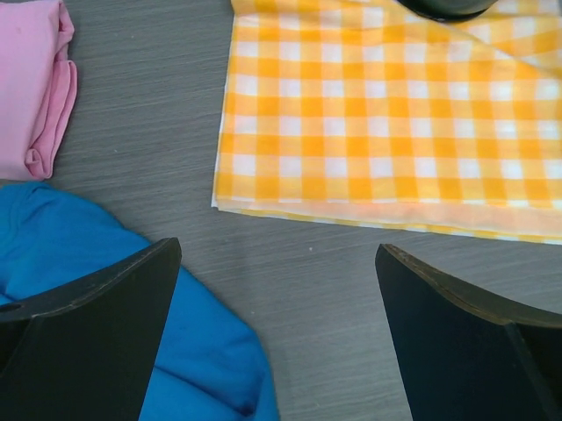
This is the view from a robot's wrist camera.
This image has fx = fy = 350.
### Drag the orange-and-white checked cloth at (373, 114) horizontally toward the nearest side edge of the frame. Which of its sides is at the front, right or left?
Right

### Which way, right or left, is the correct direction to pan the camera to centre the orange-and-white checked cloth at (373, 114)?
Right

